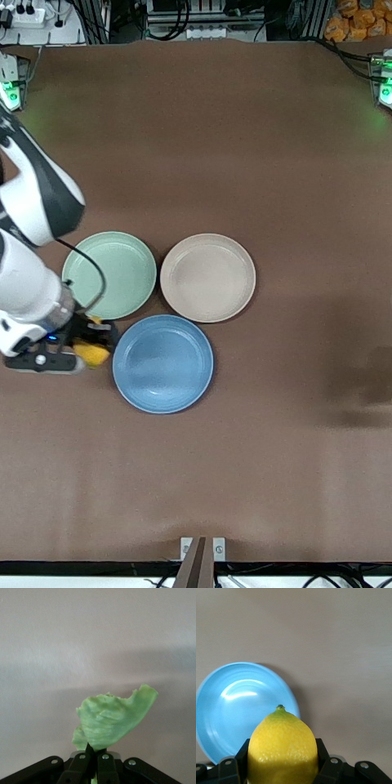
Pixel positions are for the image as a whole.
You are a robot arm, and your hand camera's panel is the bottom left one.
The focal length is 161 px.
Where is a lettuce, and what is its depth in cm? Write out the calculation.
Position in the image: (112, 718)
Opposite edges: (109, 692), (119, 738)
Size in the image = √((119 − 109)² + (738 − 692)²) = 47 px
Real size ≈ 4.0 cm
Depth = focal length × real size ÷ size in the image = 161 × 4.0 ÷ 47 = 13.7 cm
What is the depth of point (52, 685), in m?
0.22
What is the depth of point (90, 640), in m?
0.21
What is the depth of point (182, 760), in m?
0.23
